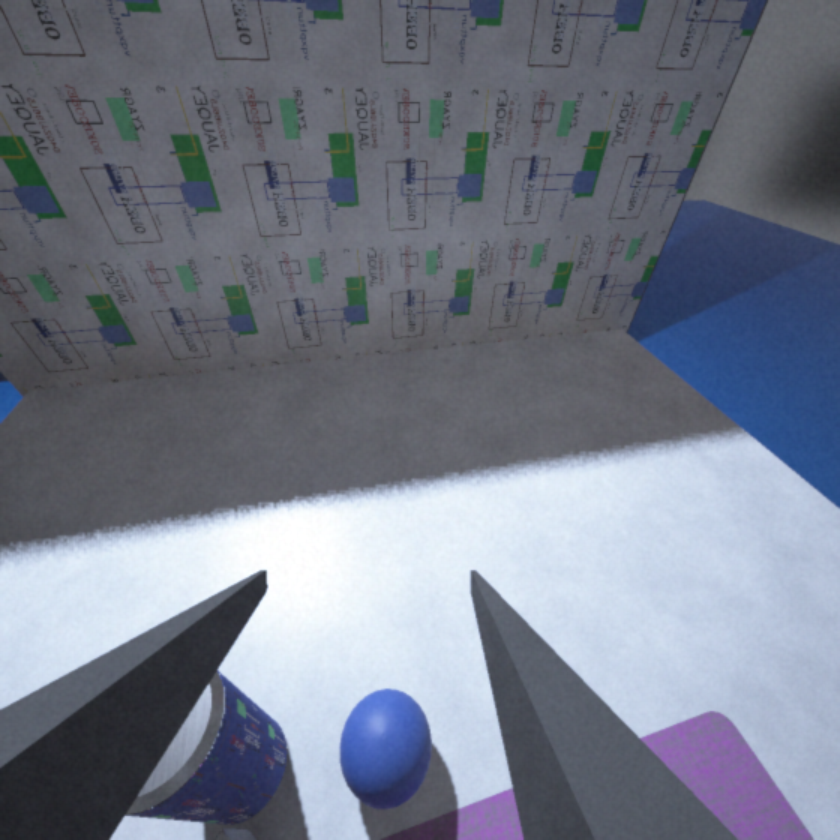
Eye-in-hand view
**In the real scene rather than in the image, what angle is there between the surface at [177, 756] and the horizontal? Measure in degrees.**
1

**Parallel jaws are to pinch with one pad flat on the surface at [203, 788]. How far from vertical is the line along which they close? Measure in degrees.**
90

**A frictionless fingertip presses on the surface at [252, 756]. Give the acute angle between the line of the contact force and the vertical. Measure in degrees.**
90

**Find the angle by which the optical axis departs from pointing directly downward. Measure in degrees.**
48

